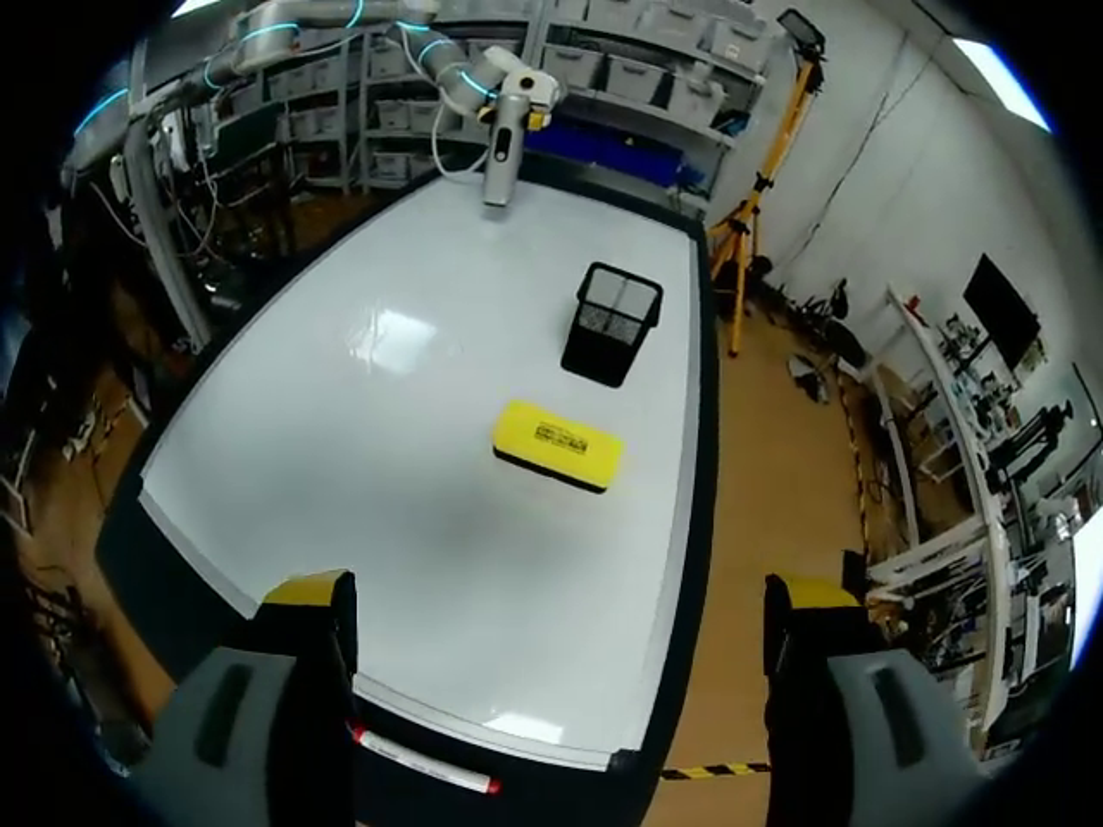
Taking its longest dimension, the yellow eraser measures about 11.1 centimetres.
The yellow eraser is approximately 5.2 centimetres in width.
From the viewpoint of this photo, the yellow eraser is 31.2 centimetres away.
